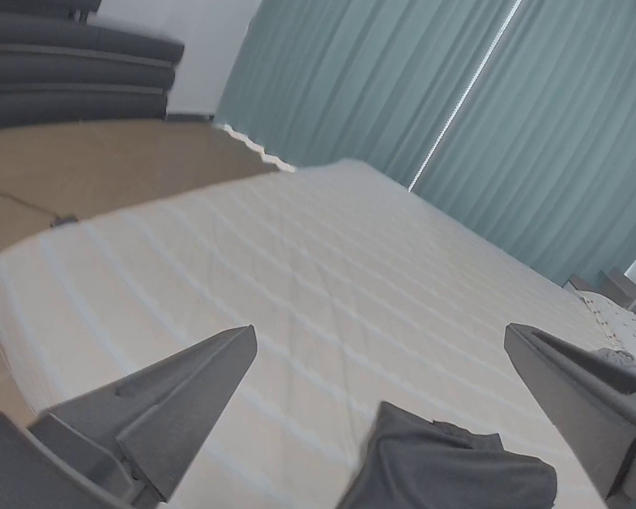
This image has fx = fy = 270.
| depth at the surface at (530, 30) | 92 cm |
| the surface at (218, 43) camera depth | 159 cm |
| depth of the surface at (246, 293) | 45 cm |
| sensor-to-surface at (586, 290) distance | 136 cm |
